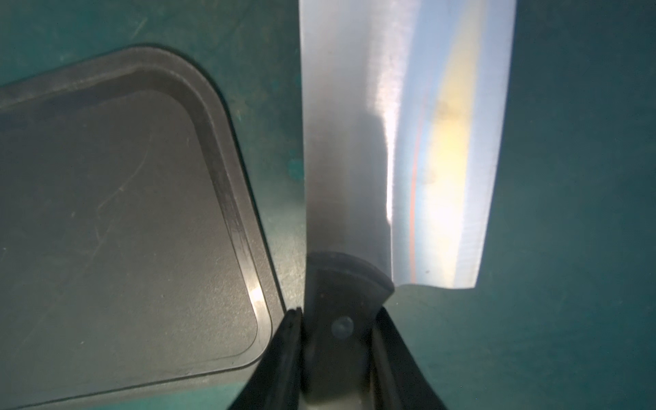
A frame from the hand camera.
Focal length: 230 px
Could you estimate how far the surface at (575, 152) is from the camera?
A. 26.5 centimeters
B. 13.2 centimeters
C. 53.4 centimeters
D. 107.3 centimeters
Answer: B.
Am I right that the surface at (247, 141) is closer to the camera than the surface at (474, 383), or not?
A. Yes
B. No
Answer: A.
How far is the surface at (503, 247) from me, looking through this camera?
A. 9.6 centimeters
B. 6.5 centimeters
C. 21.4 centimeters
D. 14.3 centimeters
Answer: D.
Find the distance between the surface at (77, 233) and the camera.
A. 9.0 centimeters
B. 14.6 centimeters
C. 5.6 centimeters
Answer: B.
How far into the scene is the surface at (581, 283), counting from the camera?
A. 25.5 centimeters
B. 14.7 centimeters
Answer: B.
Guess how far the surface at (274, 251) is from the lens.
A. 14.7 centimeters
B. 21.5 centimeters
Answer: A.
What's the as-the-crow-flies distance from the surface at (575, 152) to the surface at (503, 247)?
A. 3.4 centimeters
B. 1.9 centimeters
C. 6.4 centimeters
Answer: C.
